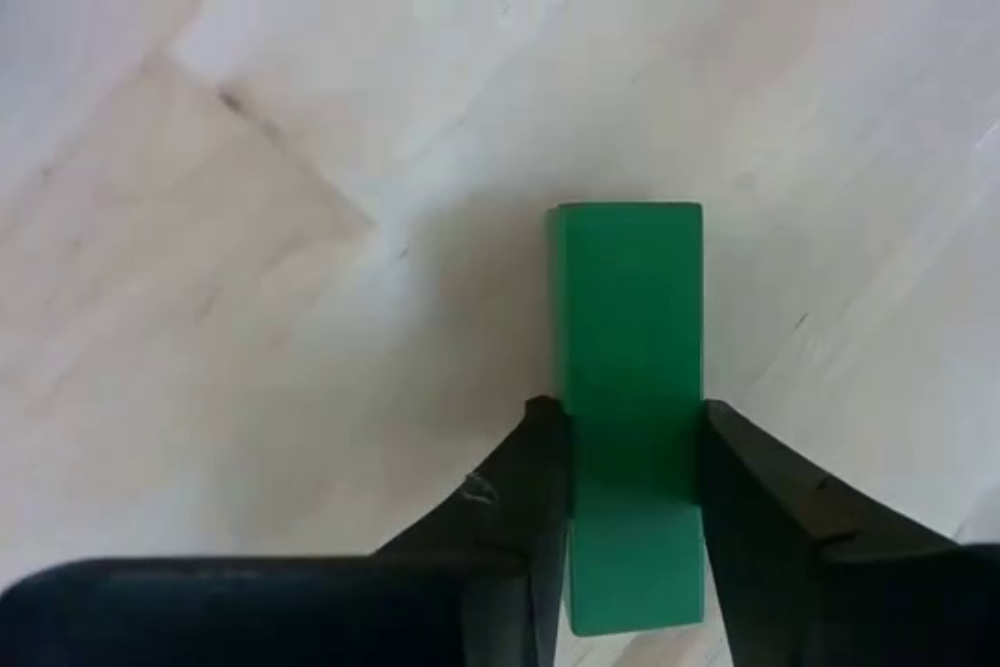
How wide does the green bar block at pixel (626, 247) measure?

approx. 21 millimeters

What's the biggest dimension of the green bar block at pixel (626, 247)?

approx. 72 millimeters

